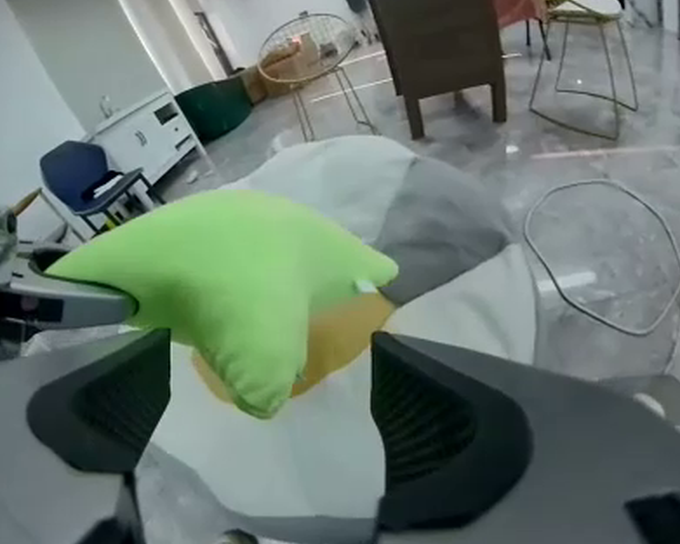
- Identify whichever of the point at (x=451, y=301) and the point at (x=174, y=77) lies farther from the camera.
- The point at (x=174, y=77).
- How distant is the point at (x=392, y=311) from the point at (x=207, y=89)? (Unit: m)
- 2.80 metres.
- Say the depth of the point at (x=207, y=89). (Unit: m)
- 2.02 metres.
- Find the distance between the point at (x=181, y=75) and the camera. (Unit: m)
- 2.31 metres.
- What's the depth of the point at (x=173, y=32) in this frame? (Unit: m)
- 2.14 metres.
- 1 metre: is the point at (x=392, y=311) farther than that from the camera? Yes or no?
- No.
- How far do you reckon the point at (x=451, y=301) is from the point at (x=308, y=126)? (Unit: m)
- 1.80 metres.
